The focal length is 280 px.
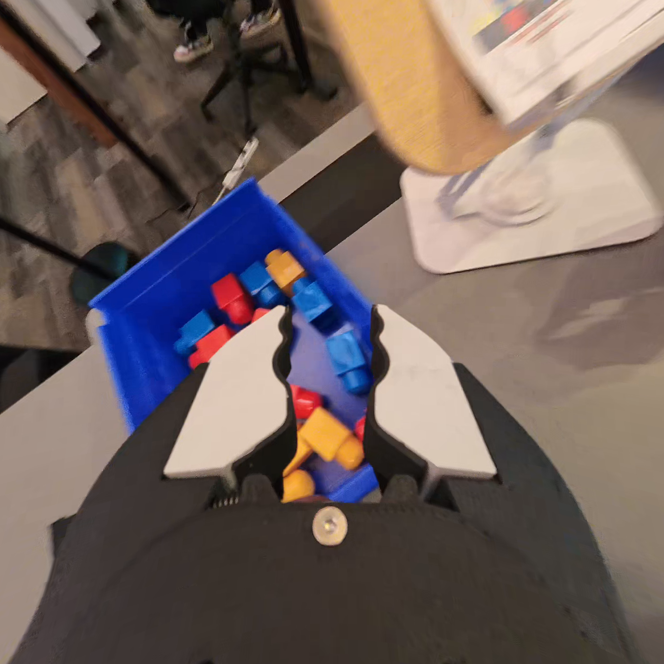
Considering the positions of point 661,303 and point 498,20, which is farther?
point 661,303

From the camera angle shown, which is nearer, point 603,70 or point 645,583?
point 603,70

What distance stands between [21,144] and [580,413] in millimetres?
3834

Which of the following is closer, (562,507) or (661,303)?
(562,507)

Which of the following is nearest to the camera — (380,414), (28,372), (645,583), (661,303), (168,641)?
(168,641)

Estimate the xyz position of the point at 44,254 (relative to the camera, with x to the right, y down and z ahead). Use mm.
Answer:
(-1802, -487, 1746)

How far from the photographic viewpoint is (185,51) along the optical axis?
2.07m

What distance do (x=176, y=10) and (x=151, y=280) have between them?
1649 millimetres

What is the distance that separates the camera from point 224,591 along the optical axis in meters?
0.04

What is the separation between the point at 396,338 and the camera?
0.339 feet

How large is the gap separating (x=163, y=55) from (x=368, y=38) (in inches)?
126.45

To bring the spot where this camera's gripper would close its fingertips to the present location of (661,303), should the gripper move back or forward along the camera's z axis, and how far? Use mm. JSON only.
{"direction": "forward", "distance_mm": 105}

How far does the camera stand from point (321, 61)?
1.69 m

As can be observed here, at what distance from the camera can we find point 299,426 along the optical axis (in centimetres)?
28.4

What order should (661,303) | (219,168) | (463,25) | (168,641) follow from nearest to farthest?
(168,641), (463,25), (661,303), (219,168)

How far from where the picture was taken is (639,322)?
248 millimetres

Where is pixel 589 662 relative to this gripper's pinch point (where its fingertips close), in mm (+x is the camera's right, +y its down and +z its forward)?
(34, 53, -106)

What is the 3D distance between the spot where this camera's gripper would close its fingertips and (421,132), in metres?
0.11

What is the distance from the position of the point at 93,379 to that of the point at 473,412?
554mm

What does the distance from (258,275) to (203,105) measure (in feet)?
6.62

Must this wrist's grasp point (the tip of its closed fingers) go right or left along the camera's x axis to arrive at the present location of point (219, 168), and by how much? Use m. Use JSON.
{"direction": "left", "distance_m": 0.646}

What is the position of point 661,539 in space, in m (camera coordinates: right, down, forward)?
(0.239, 0.151, 0.202)

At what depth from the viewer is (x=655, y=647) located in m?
0.19

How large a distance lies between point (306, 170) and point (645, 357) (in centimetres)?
43.7

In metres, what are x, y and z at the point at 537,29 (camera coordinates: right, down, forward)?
(0.099, -0.146, 0.135)

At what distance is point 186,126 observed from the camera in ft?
5.95

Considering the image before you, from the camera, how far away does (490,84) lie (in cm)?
13.5
